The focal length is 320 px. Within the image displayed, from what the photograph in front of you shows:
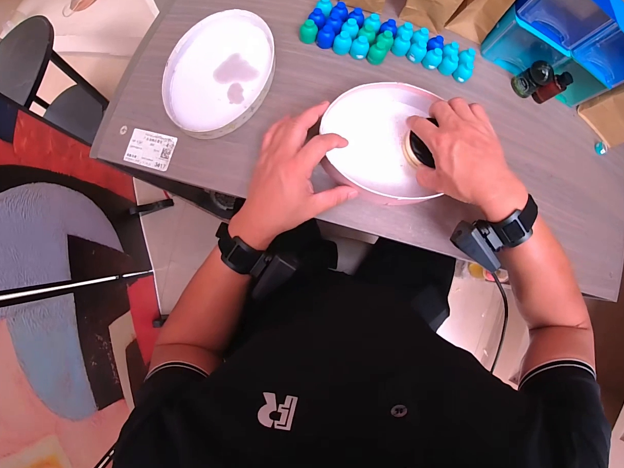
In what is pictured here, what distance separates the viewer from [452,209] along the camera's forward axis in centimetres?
41.1

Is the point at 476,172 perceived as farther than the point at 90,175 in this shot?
No

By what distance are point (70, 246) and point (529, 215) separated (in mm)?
858

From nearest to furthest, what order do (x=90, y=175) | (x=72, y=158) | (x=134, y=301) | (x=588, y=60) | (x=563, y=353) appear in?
1. (x=563, y=353)
2. (x=588, y=60)
3. (x=72, y=158)
4. (x=90, y=175)
5. (x=134, y=301)

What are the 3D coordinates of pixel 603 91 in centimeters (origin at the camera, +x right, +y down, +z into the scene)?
(52.6, -26.4, 34.1)

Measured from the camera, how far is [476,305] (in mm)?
1053

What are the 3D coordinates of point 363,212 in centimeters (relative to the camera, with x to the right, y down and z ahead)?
(6.7, -2.8, 40.6)

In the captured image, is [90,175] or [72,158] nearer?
[72,158]

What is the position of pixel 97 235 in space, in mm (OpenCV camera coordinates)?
(-585, 7, 709)

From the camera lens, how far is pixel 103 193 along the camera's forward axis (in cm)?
78.4

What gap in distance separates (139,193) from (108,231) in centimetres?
29.8

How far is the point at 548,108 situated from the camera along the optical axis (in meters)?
0.431

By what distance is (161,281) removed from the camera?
3.441 feet

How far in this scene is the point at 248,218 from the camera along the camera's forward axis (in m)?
0.352

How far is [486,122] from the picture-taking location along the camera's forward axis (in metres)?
0.311

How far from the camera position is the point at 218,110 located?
1.301 feet

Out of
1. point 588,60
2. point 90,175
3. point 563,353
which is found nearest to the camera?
point 563,353

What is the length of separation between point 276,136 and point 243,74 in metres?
0.129

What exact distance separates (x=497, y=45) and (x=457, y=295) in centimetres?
90.8

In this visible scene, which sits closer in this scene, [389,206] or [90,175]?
[389,206]

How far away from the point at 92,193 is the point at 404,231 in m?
0.817

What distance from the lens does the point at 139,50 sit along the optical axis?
1.298 ft

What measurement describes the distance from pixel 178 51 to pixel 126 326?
74.0cm
